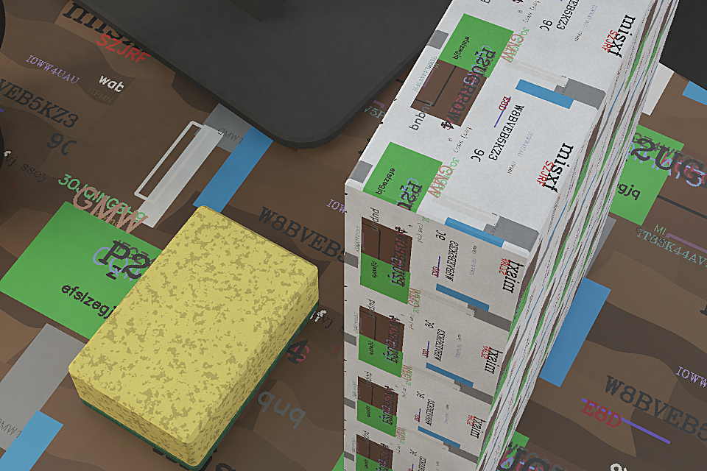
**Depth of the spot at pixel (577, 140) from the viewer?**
about 348 mm

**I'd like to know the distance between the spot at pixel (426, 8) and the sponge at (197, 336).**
about 258 mm

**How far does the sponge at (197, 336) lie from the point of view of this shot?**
about 594 mm

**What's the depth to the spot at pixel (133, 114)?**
about 709 mm

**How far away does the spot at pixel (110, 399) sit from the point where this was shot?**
about 583 mm

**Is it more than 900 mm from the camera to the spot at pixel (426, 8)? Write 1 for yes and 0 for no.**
0

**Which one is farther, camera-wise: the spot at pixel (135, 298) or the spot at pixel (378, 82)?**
the spot at pixel (378, 82)

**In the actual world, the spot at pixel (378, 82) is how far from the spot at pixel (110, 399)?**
about 241 mm

